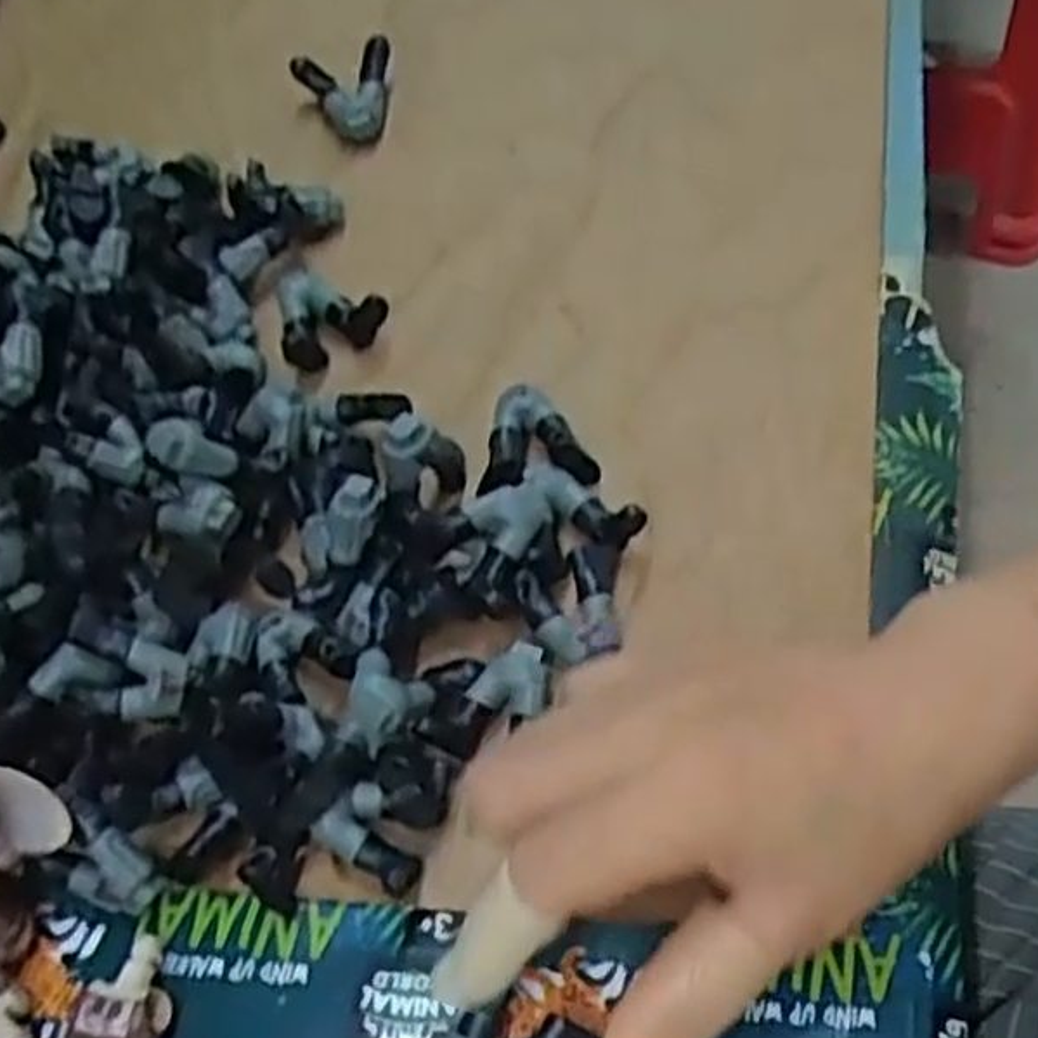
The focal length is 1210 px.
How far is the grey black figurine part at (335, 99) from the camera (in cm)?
47.4
